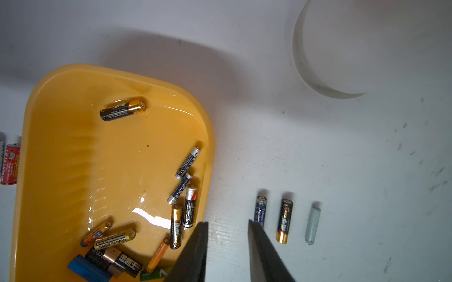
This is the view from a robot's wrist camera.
The slim silver battery at <314, 215> right of the gripper? (yes/no)
Yes

aim check on the dark blue battery at <261, 200>, tolerance 5 centimeters
(yes/no)
No

Specify the displacement of the fingertips to the black-and-copper battery at <134, 107>, resolved along the gripper's left-right, up-down and forward-back axes. Tell me briefly.
Estimate: 10.6 centimeters left, 3.8 centimeters up and 11.5 centimeters forward.

The shallow yellow plastic storage box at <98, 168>, relative to the gripper: left side or right side? Answer in a sentence.
I'm going with left.

How far must you still advance to be level with the shallow yellow plastic storage box? Answer in a sentence.
It's 9.9 centimeters.

